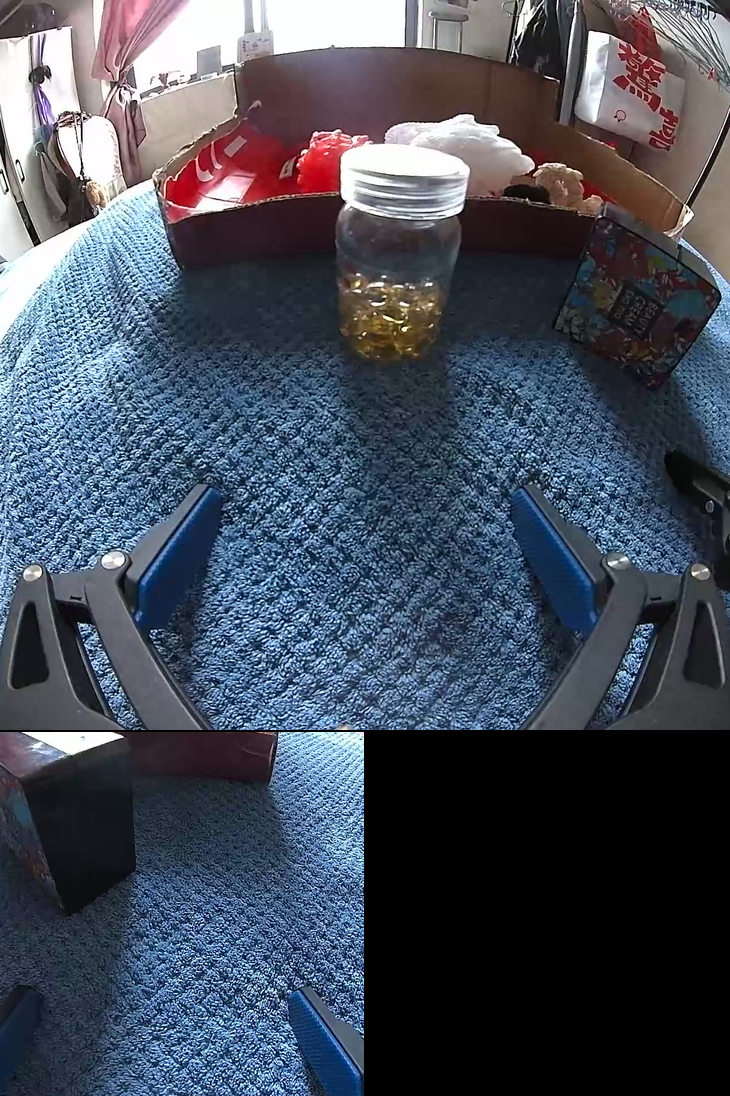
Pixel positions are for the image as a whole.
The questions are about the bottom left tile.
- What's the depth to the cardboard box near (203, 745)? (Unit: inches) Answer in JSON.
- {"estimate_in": 6.2}
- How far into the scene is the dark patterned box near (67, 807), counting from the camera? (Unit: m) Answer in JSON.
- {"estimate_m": 0.089}
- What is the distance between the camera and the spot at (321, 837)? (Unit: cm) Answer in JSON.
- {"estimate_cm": 16.2}
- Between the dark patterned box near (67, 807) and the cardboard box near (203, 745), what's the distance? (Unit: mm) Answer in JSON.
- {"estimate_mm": 106}
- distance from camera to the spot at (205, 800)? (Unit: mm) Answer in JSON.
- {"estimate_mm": 172}
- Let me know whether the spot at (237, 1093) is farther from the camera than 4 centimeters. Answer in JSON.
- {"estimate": true}
